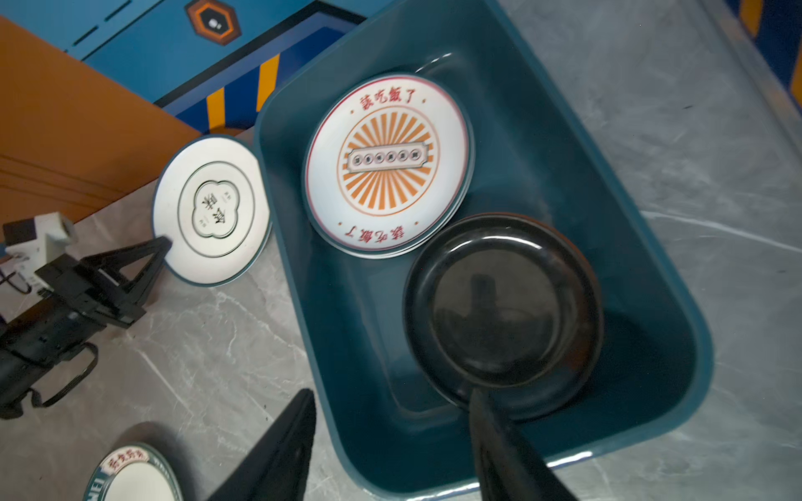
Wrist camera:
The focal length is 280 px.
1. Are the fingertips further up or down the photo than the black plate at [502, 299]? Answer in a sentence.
The fingertips are further down in the photo.
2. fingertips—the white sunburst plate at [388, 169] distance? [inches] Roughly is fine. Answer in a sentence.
From the fingertips, the distance to the white sunburst plate at [388, 169] comes to 9 in.
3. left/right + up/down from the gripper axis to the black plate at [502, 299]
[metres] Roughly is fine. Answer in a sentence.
To line the gripper up with the black plate at [502, 299] in its own frame, it should move 0.09 m to the right and 0.06 m down.
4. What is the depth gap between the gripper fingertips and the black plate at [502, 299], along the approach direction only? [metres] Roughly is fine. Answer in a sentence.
Depth-wise, along the approach, the black plate at [502, 299] lies in front of the fingers by 0.13 m.
